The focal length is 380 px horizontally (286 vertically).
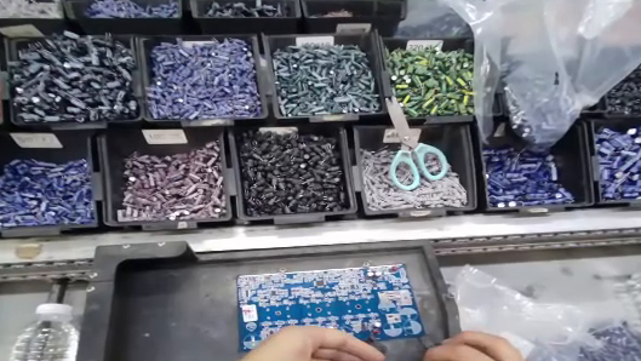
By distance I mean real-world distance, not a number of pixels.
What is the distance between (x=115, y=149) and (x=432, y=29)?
46.6 cm

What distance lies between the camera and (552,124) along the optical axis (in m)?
0.431

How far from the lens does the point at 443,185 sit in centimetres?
43.1

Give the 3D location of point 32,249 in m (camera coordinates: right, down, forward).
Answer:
(-0.278, 0.087, 0.365)

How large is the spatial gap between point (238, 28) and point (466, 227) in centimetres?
45.1

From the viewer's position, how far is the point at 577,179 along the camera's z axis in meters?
0.445

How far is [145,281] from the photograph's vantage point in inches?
13.35

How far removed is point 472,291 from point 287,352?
296 millimetres

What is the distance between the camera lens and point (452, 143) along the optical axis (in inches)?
18.15

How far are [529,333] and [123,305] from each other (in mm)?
420

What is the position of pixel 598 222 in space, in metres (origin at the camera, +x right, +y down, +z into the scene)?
(0.310, 0.062, 0.427)

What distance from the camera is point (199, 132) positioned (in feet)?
1.467

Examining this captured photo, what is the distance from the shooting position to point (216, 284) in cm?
34.0

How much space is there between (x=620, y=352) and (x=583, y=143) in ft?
0.982

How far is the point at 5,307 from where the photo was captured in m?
0.422

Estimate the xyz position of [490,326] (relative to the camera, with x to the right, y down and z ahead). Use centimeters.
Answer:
(20.0, 22.0, 40.3)

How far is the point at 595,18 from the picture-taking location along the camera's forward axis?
357mm
